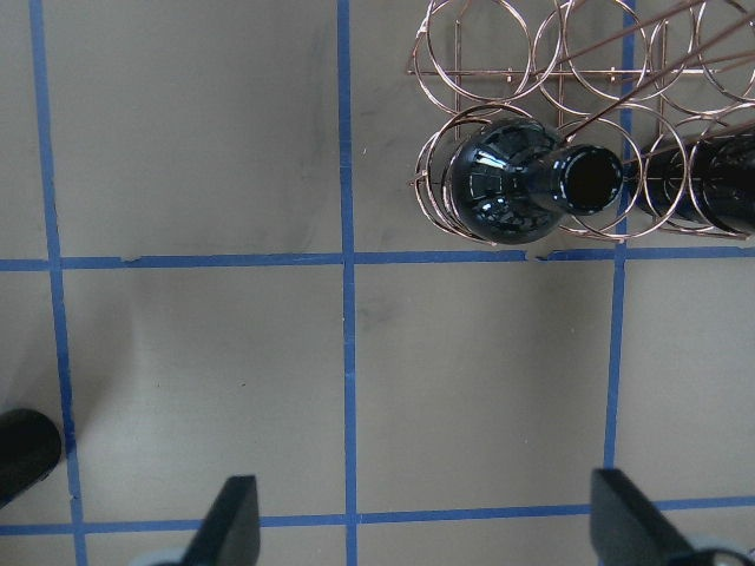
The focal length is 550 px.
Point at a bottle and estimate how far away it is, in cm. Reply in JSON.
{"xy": [512, 177], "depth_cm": 27.9}
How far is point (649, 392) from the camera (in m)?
0.495
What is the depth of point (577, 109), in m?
0.460
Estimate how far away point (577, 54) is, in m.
0.459
